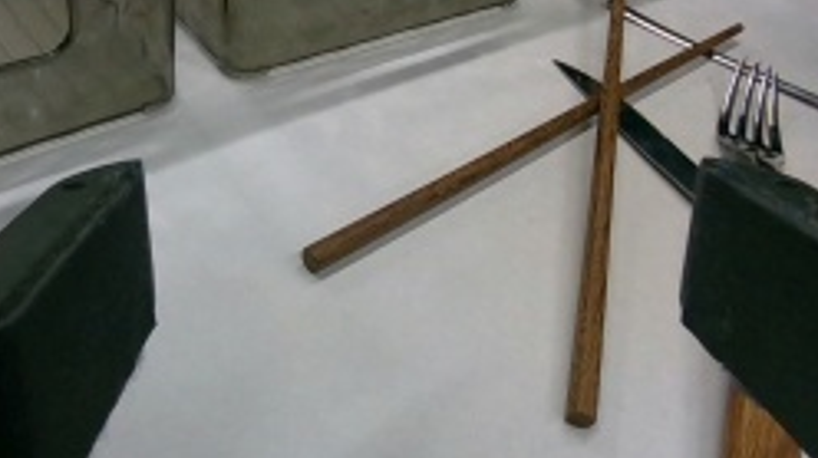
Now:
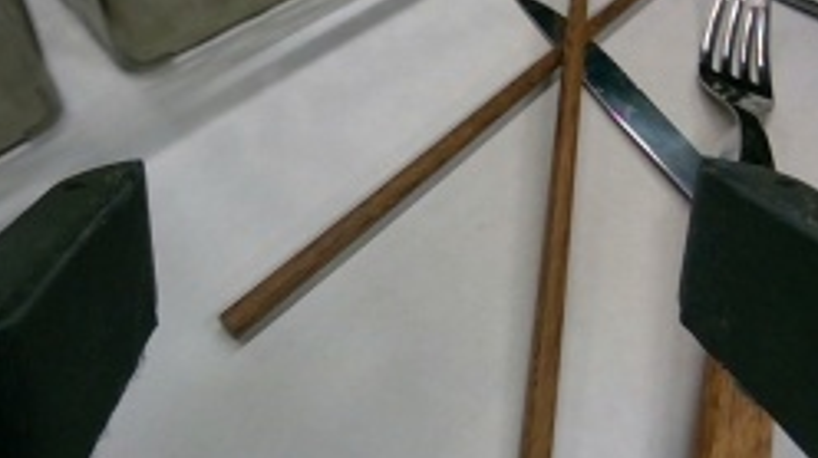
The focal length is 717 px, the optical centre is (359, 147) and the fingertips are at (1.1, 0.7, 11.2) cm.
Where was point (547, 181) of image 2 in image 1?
[588, 191]
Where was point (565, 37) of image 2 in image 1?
[601, 89]
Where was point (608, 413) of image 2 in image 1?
[648, 371]
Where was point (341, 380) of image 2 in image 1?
[407, 316]
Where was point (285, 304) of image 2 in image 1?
[359, 253]
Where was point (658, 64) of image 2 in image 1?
[681, 125]
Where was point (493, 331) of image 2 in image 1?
[542, 295]
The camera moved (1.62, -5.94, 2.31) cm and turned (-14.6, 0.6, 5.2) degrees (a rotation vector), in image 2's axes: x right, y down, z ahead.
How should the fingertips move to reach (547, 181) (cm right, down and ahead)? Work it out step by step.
Match in image 1: (588, 191)
Lens distortion: small
Without the rotation = (588, 191) rotated by (14.6, -0.6, -5.2) degrees = (579, -14)
Parallax in y = -14 - 181 = -195 px
Pixels from centre = -14 - 147 = -161 px
Depth = (focal length * move down - pixels from centre * move ahead) / parallax = (717 * (-5.94) - (-161) * 2.31) / (-195) = (-4258.98 - (-371.91)) / (-195) = -3887.07 / (-195) = 19.9 cm
Right of the camera = (x - centre x) * depth / focal length = (547 - 359) * 19.9 / 717 = 5.2 cm
Down from the camera = (y - centre y) * depth / focal length = (181 - 147) * 19.9 / 717 = 0.9 cm
Offset = (right, down, depth) - fingertips = (5.2, 0.9, 19.9) - (1.1, 0.7, 11.2) = (4.1, 0.2, 8.7) cm
Between the fingers? no
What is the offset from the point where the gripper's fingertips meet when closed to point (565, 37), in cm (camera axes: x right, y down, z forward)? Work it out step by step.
Match in image 1: (601, 89)
Lens distortion: small
Without the rotation = (601, 89) rotated by (14.6, -0.6, -5.2) degrees = (592, -126)
Parallax in y = -126 - 37 = -163 px
Pixels from centre = -126 - 147 = -273 px
Depth = (focal length * move down - pixels from centre * move ahead) / parallax = (717 * (-5.94) - (-273) * 2.31) / (-163) = (-4258.98 - (-630.63)) / (-163) = -3628.35 / (-163) = 22.3 cm
Right of the camera = (x - centre x) * depth / focal length = (565 - 359) * 22.3 / 717 = 6.4 cm
Down from the camera = (y - centre y) * depth / focal length = (37 - 147) * 22.3 / 717 = -3.4 cm
Offset = (right, down, depth) - fingertips = (6.4, -3.4, 22.3) - (1.1, 0.7, 11.2) = (5.3, -4.1, 11.1) cm
Between the fingers? no
